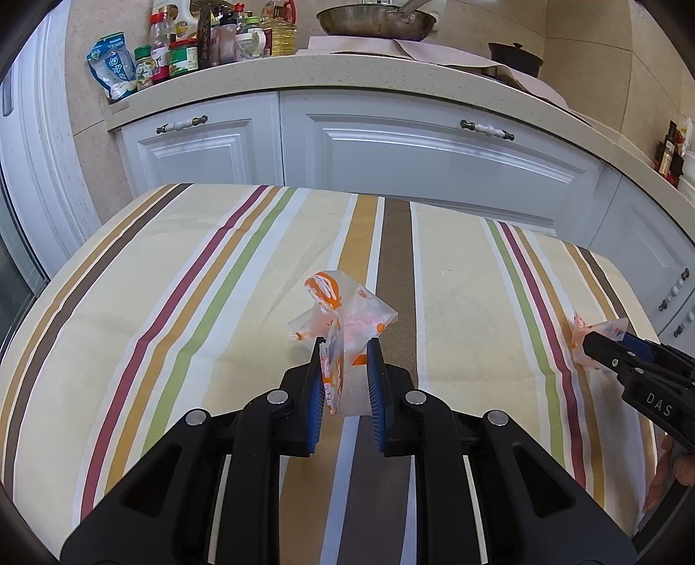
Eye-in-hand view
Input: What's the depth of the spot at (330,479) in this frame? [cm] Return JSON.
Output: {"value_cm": 10.6}
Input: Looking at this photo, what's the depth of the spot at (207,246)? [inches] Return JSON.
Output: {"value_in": 9.1}
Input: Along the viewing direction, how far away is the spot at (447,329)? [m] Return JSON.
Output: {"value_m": 0.175}
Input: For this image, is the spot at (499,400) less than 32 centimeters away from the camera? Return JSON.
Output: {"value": true}
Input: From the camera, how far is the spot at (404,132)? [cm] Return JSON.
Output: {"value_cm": 43.6}
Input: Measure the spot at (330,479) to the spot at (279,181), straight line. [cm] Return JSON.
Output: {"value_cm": 51.3}
